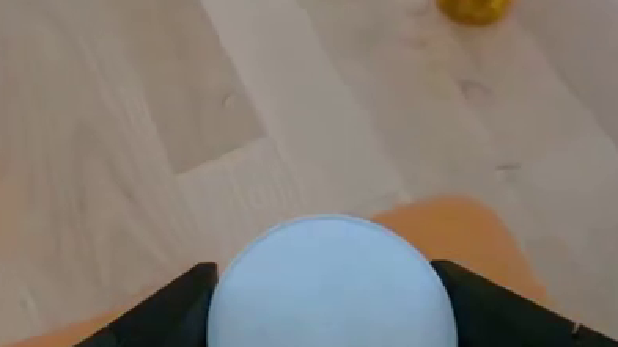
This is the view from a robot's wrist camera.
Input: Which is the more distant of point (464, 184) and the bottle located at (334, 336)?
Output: point (464, 184)
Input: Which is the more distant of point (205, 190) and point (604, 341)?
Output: point (205, 190)
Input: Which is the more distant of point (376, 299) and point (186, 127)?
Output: point (186, 127)
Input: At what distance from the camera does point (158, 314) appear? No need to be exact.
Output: around 8 cm
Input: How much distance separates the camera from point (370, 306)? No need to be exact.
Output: around 9 cm
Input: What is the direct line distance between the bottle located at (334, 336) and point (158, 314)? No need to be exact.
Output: around 3 cm
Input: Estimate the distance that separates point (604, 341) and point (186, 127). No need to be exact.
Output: around 20 cm
